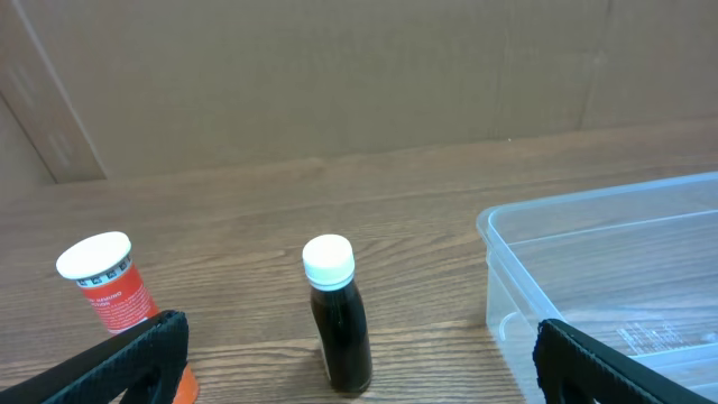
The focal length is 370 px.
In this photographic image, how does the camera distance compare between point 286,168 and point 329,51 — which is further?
point 286,168

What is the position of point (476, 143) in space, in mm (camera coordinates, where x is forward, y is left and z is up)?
(606, -192, 100)

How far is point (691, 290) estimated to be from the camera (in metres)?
0.302

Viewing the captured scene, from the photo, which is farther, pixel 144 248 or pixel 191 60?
pixel 191 60

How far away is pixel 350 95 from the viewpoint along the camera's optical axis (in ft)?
1.861

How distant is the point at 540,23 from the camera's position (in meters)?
0.522

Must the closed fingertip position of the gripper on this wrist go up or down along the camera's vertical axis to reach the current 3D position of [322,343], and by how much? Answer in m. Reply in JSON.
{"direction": "down", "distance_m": 0.055}

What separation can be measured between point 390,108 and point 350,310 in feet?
1.404

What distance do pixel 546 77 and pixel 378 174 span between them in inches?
11.99

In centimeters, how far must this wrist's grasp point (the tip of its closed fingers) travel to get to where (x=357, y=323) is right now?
13.2

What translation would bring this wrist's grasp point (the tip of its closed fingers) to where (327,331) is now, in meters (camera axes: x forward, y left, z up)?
(0.122, 0.019, -0.043)

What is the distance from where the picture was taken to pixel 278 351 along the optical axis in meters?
0.288

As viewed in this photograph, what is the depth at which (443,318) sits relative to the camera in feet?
0.990

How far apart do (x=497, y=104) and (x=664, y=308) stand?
1.252 feet

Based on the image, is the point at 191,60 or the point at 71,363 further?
the point at 191,60

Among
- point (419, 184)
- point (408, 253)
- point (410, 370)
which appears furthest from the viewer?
point (419, 184)

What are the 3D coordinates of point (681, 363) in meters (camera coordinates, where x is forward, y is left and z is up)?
(0.153, -0.136, -0.068)

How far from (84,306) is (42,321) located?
35 millimetres

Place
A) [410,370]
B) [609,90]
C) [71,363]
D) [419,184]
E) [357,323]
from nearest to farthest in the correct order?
[71,363] < [357,323] < [410,370] < [419,184] < [609,90]

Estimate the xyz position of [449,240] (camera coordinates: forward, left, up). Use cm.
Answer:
(39.0, -9.4, -4.0)

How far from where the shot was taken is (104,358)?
2.62 inches

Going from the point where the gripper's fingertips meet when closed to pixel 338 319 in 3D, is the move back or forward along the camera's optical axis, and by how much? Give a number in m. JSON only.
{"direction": "forward", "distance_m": 0.117}

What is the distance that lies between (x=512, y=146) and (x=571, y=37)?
17.6 centimetres

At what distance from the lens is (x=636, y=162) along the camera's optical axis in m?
0.498

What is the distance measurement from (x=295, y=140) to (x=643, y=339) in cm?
50.5

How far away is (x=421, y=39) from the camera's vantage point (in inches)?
20.80

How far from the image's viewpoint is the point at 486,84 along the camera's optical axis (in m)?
0.565
